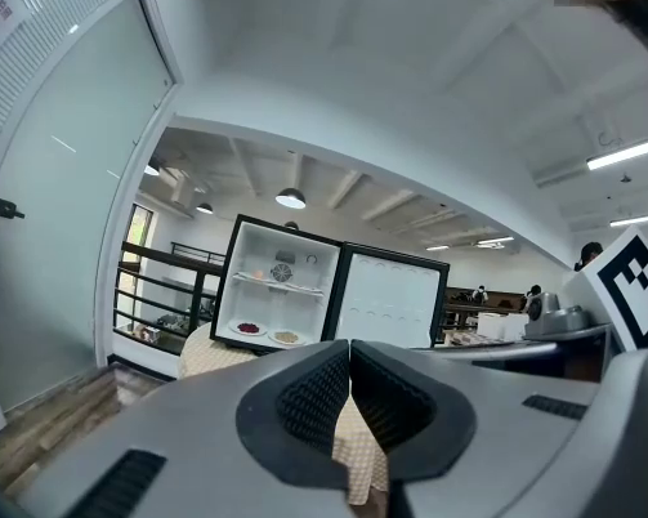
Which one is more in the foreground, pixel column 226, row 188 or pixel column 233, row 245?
Pixel column 233, row 245.
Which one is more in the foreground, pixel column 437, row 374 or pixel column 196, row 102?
Pixel column 437, row 374.
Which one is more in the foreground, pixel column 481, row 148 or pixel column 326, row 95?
Pixel column 326, row 95.
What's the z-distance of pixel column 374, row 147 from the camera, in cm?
164 cm.
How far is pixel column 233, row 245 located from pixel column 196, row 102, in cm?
178 cm.
